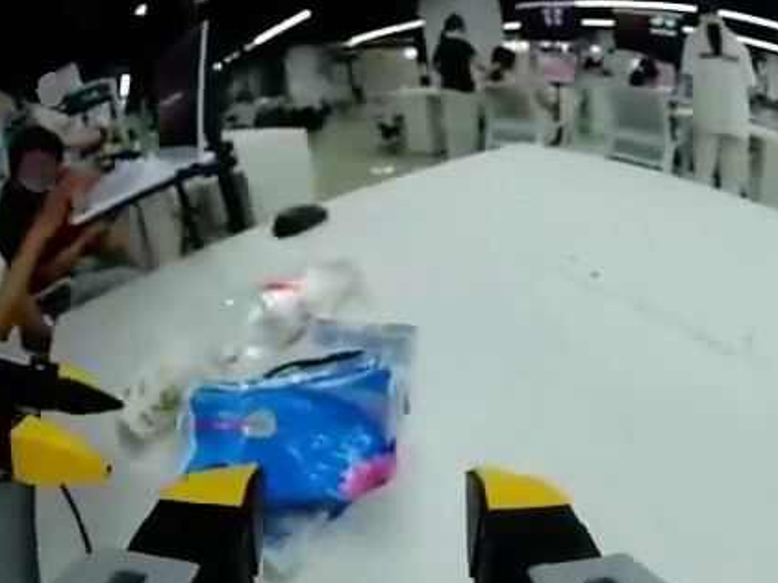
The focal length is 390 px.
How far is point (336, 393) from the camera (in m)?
0.228
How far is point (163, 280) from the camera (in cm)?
55.7
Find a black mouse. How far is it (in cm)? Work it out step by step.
Location: (297, 219)
Edge pixels: (272, 232), (322, 207)
Apparent span = √((322 - 272)² + (232 - 207)²) = 56 px
True span ≈ 9.1 cm
Distance from the camera = focal length × true span / apparent span = 390 × 9.1 / 56 = 63.4 cm
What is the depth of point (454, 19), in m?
2.661
